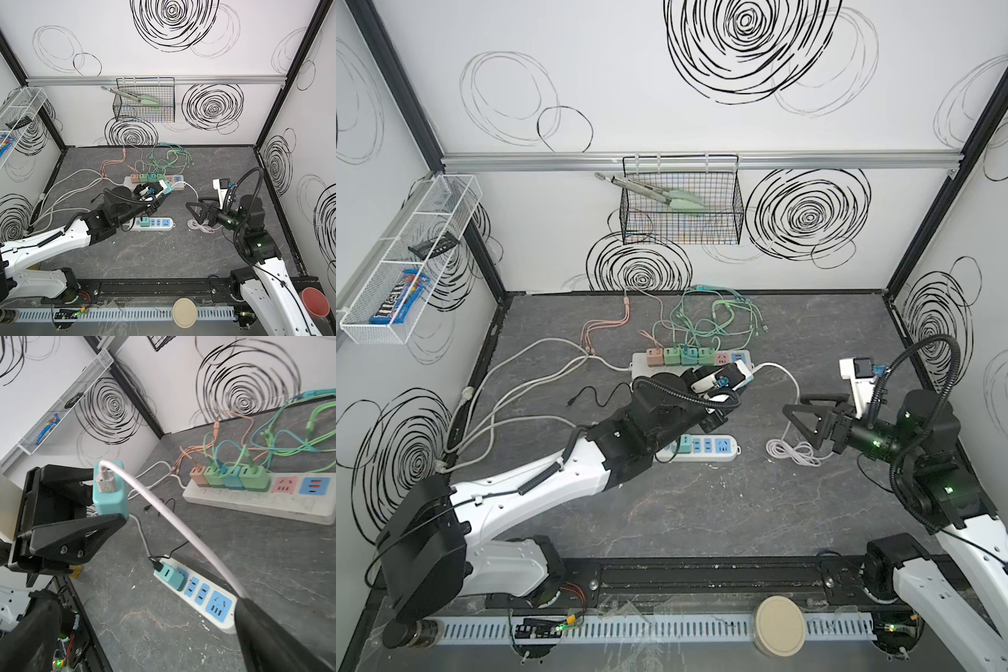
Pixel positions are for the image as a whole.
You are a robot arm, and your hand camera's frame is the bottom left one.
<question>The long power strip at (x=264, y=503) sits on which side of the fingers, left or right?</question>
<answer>right</answer>
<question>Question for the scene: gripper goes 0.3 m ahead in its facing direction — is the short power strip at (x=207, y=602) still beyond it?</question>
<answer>No.</answer>
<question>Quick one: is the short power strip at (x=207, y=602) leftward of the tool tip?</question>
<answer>No.</answer>
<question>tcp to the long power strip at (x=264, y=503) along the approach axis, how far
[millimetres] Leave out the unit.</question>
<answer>248</answer>
